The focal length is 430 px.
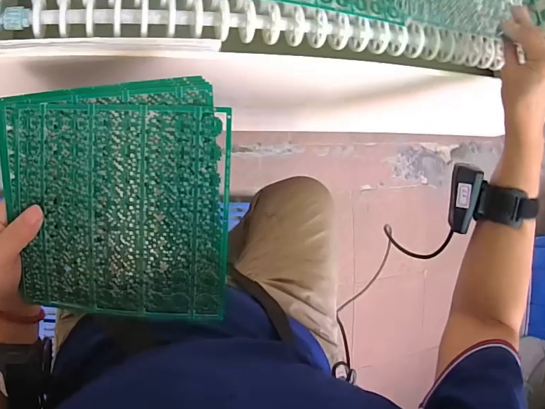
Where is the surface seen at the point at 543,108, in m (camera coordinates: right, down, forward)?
(0.280, -0.082, 0.365)

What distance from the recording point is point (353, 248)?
1.40 m

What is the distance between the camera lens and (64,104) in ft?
0.93

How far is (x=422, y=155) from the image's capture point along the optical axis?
4.985 feet

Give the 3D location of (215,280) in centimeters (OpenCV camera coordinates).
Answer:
(-4.2, 5.8, 32.3)

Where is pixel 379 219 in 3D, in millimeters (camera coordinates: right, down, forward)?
(358, 55, 1414)

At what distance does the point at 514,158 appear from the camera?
0.38 metres

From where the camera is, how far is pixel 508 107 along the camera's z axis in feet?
1.25

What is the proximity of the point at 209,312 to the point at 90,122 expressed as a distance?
0.17m

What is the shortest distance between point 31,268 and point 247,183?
42.90 inches

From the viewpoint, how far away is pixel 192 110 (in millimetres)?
299

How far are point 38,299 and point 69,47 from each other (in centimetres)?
21.1

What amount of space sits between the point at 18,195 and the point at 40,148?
4.3 centimetres

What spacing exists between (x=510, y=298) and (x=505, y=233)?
0.07m

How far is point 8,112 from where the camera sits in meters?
0.28

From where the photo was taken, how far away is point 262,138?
130.9cm

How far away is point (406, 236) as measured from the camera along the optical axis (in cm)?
146.1
